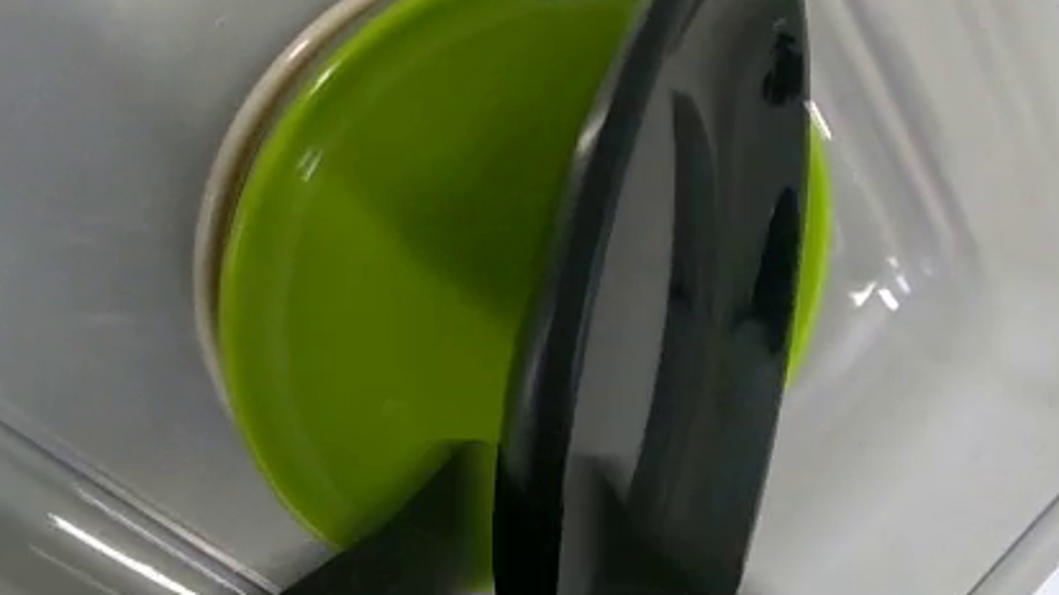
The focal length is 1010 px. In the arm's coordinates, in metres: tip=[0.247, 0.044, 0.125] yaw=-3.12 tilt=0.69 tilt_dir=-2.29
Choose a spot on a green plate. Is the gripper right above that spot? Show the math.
Green plate: at (396, 206)
Spot straight below the gripper: (380, 330)
Error right in the image ≈ 0.005 m
Error up in the image ≈ 0.025 m
Image right, in the arm's axes = (cos(yaw), sin(yaw)) = (cos(-3.12), sin(-3.12)) = (-1.000, -0.022)
Image up, in the arm's axes = (-sin(yaw), cos(yaw)) = (0.022, -1.000)
Move = error right × image right + error up × image up = 0.005 × (-1.000, -0.022) + 0.025 × (0.022, -1.000) = (-0.004, -0.025) m
New position = tip + move = (0.247, 0.044) + (-0.004, -0.025) = (0.243, 0.019) m
Length of the move = √((-0.004)² + (-0.025)²) = 0.025 m
Lined up (within 0.02 m)? 0.025 ≥ 0.02, so no
